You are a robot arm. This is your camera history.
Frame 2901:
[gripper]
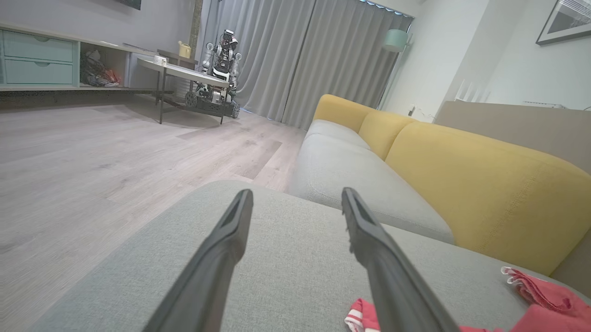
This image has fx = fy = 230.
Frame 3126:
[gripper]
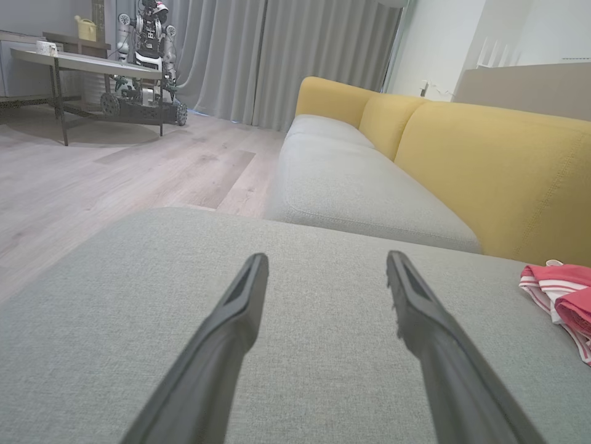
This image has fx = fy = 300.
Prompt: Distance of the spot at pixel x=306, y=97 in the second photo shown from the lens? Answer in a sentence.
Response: The z-distance from the camera to the spot at pixel x=306, y=97 in the second photo shown is 2.63 m.

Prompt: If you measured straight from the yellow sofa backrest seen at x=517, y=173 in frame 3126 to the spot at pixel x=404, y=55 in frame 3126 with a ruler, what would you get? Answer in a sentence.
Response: distance from the yellow sofa backrest seen at x=517, y=173 in frame 3126 to the spot at pixel x=404, y=55 in frame 3126 is roughly 2.50 m

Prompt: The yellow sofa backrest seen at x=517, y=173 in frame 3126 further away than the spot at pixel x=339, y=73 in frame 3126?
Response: no

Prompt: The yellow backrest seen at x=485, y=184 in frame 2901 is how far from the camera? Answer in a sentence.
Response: The photo places the yellow backrest seen at x=485, y=184 in frame 2901 at a depth of 0.76 m.

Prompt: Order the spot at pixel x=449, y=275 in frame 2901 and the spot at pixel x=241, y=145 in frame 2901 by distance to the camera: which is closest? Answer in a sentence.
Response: Checking the spot at pixel x=449, y=275 in frame 2901 against the spot at pixel x=241, y=145 in frame 2901, the one with less depth is the spot at pixel x=449, y=275 in frame 2901.

